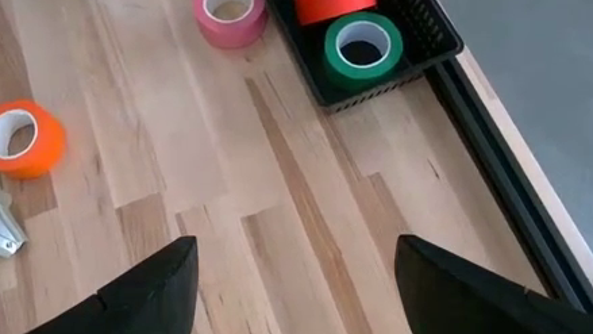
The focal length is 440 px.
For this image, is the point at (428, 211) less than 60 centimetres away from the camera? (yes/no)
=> Yes.
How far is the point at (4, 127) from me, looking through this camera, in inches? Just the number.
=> 13.4
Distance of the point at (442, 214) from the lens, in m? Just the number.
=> 0.337
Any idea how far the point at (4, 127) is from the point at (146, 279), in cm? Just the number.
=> 34.2
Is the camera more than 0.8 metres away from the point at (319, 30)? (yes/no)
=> No.
